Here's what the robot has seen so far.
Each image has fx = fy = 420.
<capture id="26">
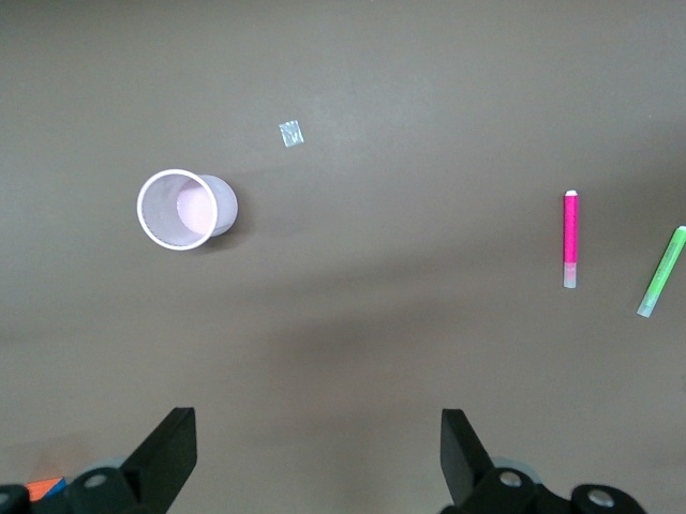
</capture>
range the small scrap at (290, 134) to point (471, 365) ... 407 mm.
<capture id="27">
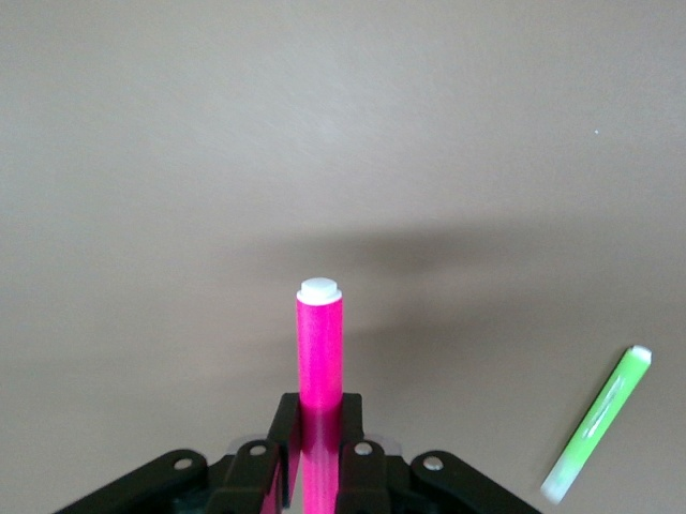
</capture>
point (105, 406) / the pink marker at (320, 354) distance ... 271 mm.
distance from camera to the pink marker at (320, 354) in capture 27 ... 133 mm.
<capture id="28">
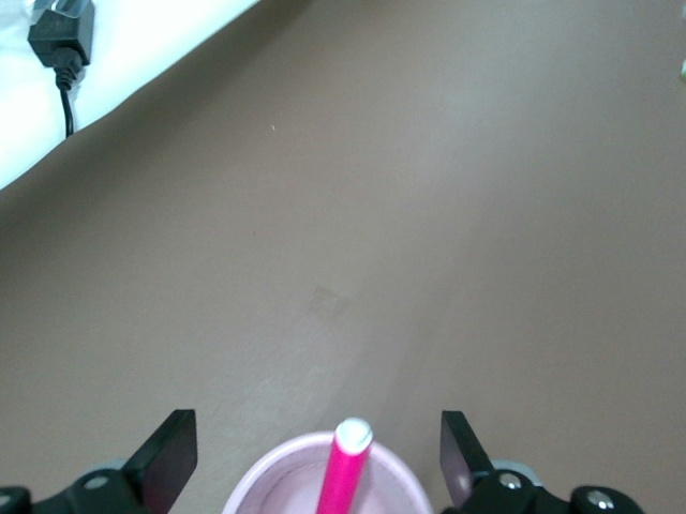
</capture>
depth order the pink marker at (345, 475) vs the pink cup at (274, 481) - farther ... The pink cup.
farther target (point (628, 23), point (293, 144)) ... Point (628, 23).
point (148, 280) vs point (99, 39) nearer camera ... Point (148, 280).
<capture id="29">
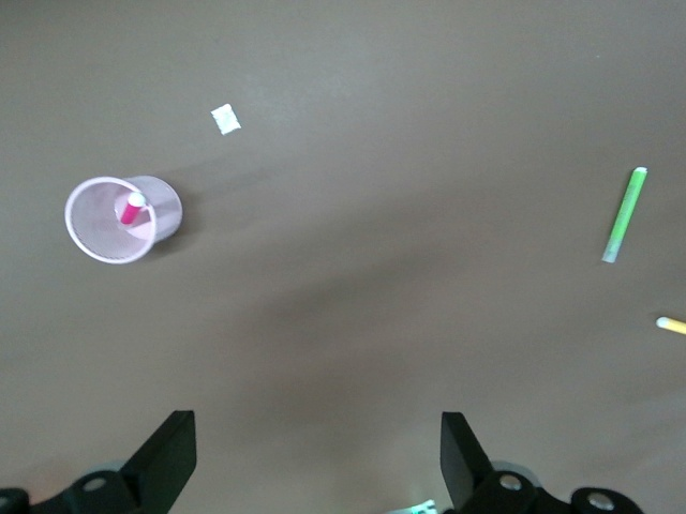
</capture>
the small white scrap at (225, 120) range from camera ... 497 mm.
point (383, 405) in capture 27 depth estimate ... 310 mm.
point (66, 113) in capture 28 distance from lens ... 381 mm.
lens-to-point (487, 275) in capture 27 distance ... 286 mm.
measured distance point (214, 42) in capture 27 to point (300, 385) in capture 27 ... 226 mm.
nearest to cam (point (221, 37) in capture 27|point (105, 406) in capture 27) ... Point (221, 37) in capture 27.
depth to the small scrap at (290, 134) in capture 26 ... 537 mm.
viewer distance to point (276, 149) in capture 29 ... 510 mm.
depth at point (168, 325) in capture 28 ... 299 mm.
